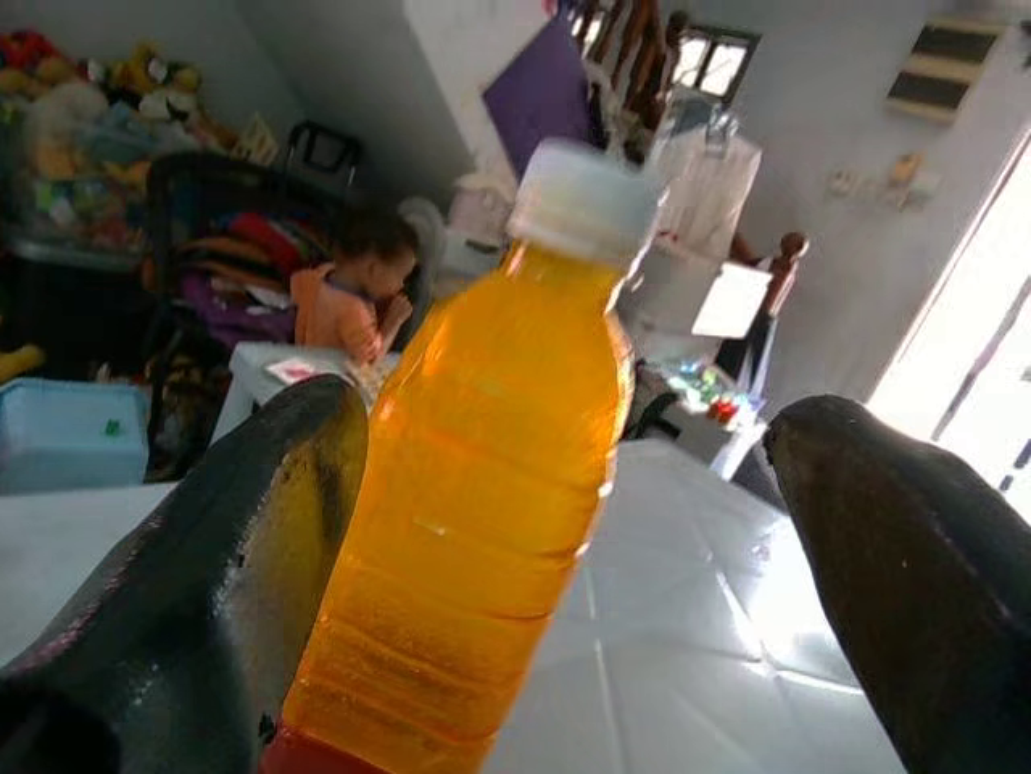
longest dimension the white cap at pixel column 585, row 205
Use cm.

2.4

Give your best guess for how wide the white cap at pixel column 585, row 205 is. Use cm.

1.7

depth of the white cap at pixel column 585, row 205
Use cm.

11.0

